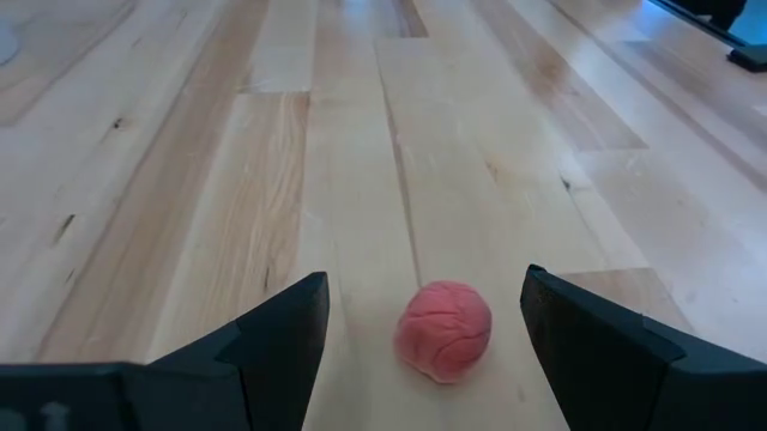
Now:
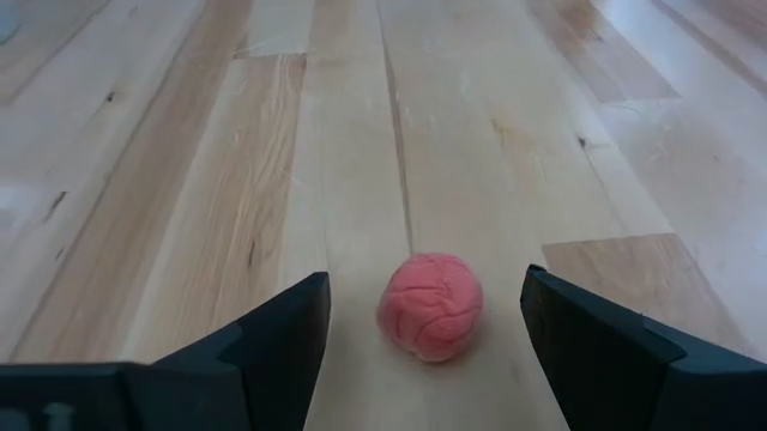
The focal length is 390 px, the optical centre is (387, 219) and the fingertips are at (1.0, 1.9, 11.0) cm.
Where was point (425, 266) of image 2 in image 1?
[441, 293]
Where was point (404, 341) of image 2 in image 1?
[420, 364]
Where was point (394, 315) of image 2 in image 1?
[414, 338]
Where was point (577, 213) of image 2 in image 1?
[566, 248]
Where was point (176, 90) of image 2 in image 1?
[184, 120]
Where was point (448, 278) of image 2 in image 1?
[463, 304]
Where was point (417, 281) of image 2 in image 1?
[436, 307]
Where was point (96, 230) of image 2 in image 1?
[108, 254]
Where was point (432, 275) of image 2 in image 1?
[448, 301]
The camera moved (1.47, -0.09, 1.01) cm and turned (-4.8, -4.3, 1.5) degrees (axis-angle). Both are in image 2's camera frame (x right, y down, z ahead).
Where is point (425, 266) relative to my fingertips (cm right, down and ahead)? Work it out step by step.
Match in image 1: (441, 293)
Lens distortion: small
Without the rotation = (441, 293) rotated by (4.8, 4.3, -1.5) degrees = (472, 259)
Shift in x = 472 - 425 = 47 px
Pixels from centre = 472 - 387 = 85 px
Depth = (focal length * move right - pixels from centre * move ahead) / shift = (390 * 1.47 - 85 * 1.01) / 47 = (573.3 - 85.85) / 47 = 487.45 / 47 = 10.4 cm
Right of the camera = (x - centre x) * depth / focal length = (425 - 387) * 10.4 / 390 = 1.0 cm
Down from the camera = (y - centre y) * depth / focal length = (266 - 219) * 10.4 / 390 = 1.3 cm
From the fingertips = (right, down, depth) - fingertips = (1.0, 1.3, 10.4) - (1.0, 1.9, 11.0) = (0.0, -0.6, -0.6) cm
Is that point where the fingertips would close? yes
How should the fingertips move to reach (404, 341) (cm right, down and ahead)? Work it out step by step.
Match in image 1: (420, 364)
Lens distortion: small
Without the rotation = (420, 364) rotated by (4.8, 4.3, -1.5) degrees = (452, 328)
Shift in x = 452 - 404 = 48 px
Pixels from centre = 452 - 387 = 65 px
Depth = (focal length * move right - pixels from centre * move ahead) / shift = (390 * 1.47 - 65 * 1.01) / 48 = (573.3 - 65.65) / 48 = 507.65 / 48 = 10.6 cm
Right of the camera = (x - centre x) * depth / focal length = (404 - 387) * 10.6 / 390 = 0.5 cm
Down from the camera = (y - centre y) * depth / focal length = (341 - 219) * 10.6 / 390 = 3.3 cm
From the fingertips = (right, down, depth) - fingertips = (0.5, 3.3, 10.6) - (1.0, 1.9, 11.0) = (-0.5, 1.4, -0.4) cm
Is that point where the fingertips would close? maybe
